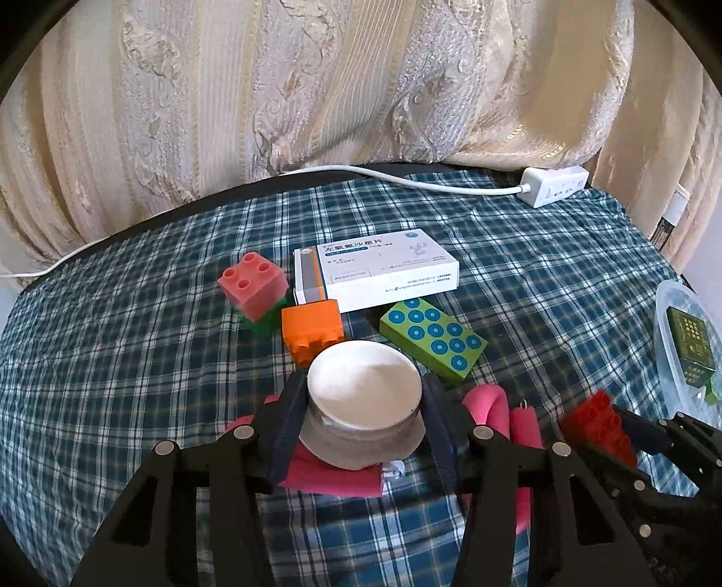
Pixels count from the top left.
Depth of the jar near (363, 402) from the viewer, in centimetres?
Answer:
10.8 cm.
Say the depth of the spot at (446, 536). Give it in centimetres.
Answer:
Somewhere near 9.5 cm.
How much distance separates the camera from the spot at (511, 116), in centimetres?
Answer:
It's roughly 27.4 cm from the lens.
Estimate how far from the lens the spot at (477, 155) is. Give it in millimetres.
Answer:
290 mm from the camera.
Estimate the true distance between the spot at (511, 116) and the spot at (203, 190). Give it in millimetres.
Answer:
Straight line: 426 mm.
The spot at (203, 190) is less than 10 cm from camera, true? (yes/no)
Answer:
No
